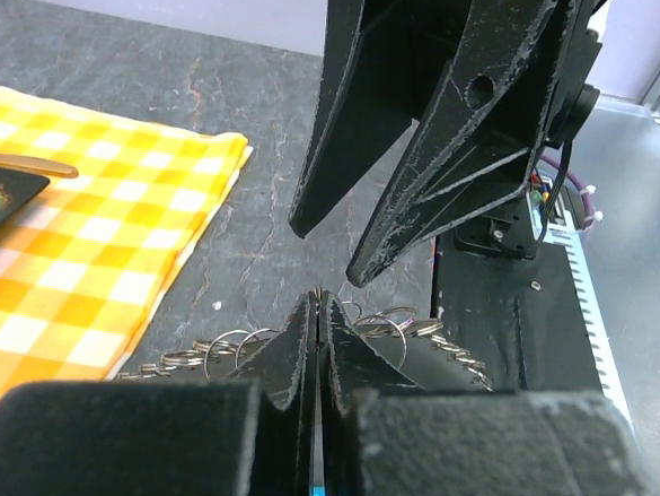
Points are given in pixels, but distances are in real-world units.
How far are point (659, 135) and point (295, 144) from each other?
485 millimetres

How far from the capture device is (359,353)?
0.096m

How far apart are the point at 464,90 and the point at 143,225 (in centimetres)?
29.0

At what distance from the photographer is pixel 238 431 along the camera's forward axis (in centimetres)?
3.2

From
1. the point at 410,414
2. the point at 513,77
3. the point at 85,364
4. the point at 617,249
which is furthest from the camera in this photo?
the point at 617,249

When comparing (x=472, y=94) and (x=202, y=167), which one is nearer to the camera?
(x=472, y=94)

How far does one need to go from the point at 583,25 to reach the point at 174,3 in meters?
0.697

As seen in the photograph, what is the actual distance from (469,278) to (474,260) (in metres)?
0.023

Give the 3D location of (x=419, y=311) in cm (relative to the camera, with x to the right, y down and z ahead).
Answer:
(6.6, 4.7, 33.0)

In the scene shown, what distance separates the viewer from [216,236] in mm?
360

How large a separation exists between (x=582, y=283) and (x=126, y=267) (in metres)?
0.361

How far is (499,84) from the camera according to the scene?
122 millimetres

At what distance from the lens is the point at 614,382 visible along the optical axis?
30.4 cm

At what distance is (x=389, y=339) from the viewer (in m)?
0.166

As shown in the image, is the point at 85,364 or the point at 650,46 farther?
the point at 650,46

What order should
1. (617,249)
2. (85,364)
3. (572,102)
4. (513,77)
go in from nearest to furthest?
(513,77) → (85,364) → (572,102) → (617,249)

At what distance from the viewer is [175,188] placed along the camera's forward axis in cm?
38.6

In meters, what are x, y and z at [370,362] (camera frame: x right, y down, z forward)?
(0.008, 0.023, 0.091)

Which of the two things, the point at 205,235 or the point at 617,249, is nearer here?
the point at 205,235

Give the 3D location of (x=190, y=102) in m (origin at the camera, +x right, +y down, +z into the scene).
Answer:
(-0.162, -0.168, 0.507)

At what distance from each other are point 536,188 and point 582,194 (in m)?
0.046

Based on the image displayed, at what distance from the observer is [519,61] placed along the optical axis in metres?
0.118

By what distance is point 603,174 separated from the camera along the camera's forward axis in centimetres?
49.6
